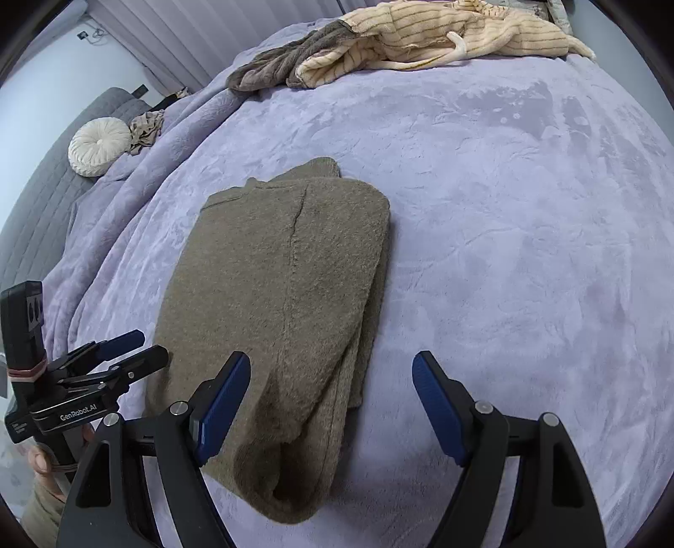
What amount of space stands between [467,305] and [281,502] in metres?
0.17

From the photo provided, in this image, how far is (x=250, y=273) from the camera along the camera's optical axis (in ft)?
0.64

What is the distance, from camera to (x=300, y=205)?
0.20m

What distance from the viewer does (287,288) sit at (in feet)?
0.56

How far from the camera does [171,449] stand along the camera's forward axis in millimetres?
52

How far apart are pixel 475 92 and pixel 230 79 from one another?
0.53 meters

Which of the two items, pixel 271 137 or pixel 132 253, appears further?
pixel 132 253

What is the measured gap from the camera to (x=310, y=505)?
0.12 metres

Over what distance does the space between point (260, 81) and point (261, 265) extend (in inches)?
18.84

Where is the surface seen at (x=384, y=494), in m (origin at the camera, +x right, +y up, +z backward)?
(0.034, -0.127, -0.121)

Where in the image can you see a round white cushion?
[98, 145]

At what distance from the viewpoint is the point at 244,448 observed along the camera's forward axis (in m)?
0.13

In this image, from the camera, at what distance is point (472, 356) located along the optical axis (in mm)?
139

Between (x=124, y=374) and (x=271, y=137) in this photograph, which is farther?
(x=271, y=137)

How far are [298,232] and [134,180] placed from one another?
542 mm

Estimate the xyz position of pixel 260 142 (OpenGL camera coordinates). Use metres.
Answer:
(-0.106, 0.222, -0.340)

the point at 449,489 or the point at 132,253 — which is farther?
the point at 132,253

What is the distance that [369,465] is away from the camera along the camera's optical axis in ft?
0.43
